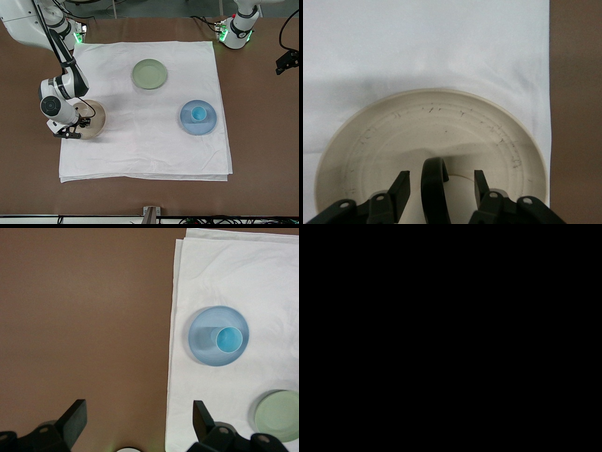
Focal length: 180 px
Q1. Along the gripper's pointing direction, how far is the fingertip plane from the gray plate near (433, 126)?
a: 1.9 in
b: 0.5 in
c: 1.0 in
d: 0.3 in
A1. c

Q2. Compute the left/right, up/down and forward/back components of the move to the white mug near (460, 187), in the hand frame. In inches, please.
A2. 0.7 in to the right, 0.5 in down, 0.4 in forward.

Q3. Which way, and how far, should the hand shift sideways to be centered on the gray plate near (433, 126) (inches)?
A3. 0.3 in to the left.

